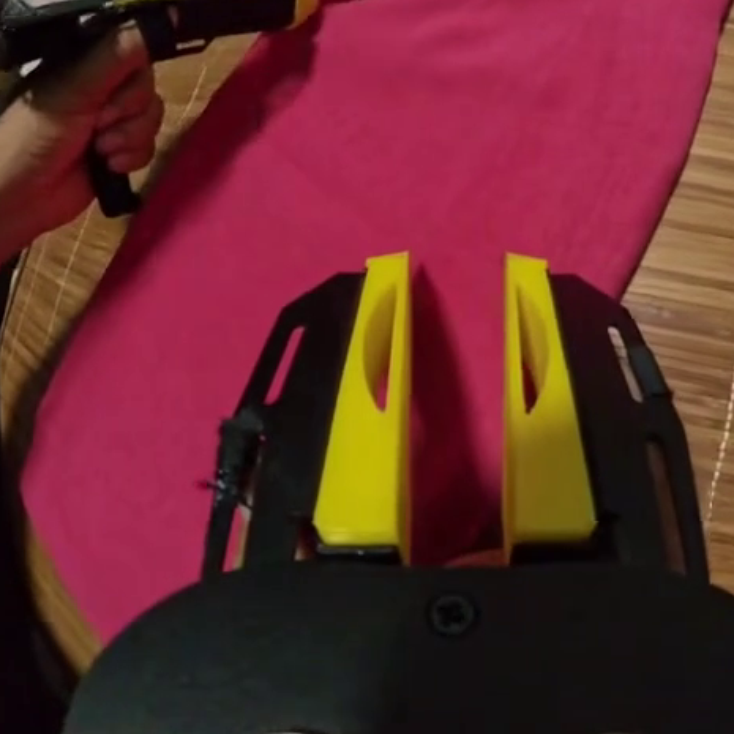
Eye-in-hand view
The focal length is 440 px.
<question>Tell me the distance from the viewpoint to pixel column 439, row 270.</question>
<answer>It's about 224mm away.</answer>
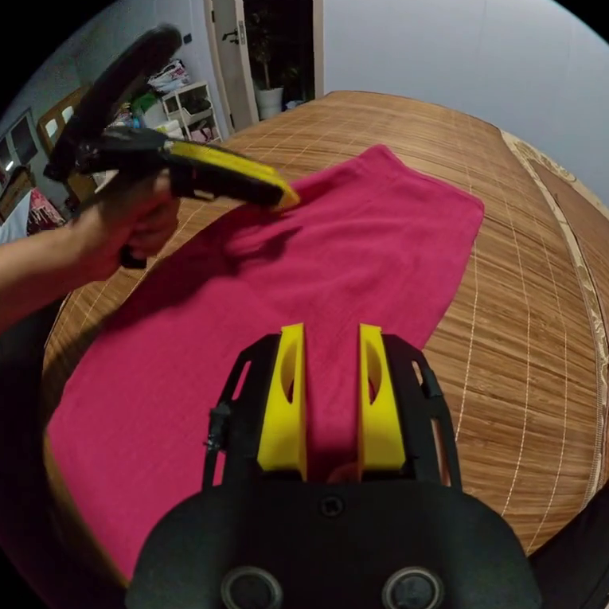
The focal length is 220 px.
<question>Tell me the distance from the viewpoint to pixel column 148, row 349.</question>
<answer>It's about 224mm away.</answer>
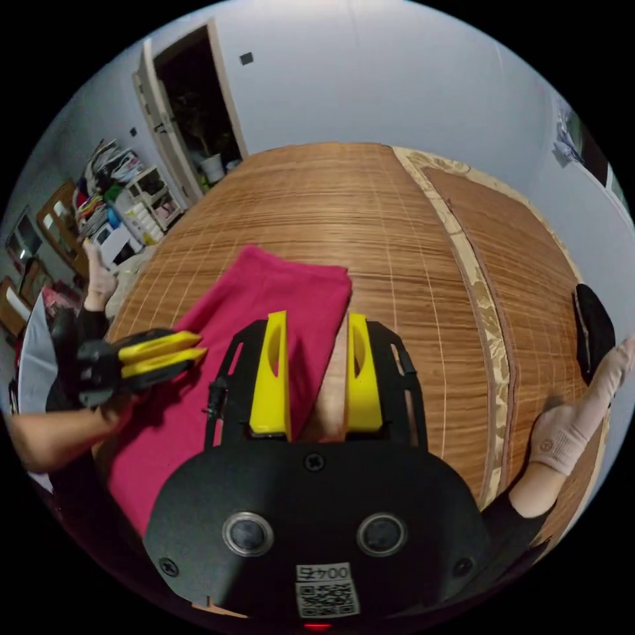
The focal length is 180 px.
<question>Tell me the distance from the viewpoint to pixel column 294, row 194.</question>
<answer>It's about 527mm away.</answer>
